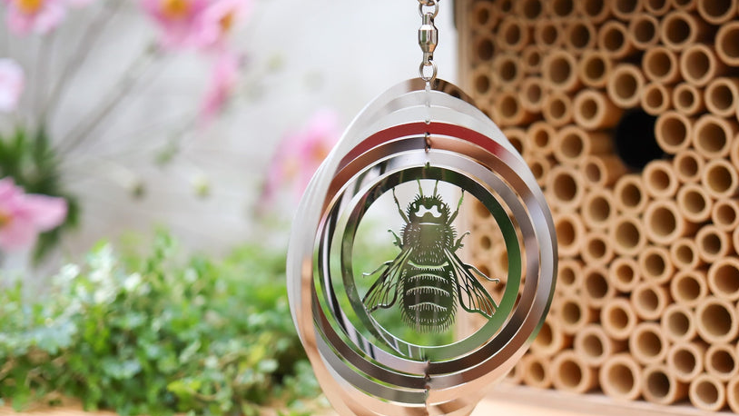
The physical width of the bee silhouette cutout near 428,268 comes out to 3.6 centimetres.
The object referred to as the bee wing near 471,288 is roughly 2.2 centimetres long.
The bundle of bamboo tubes near 652,216 and the bee silhouette cutout near 428,268 differ in depth, and the closer of them is the bee silhouette cutout.
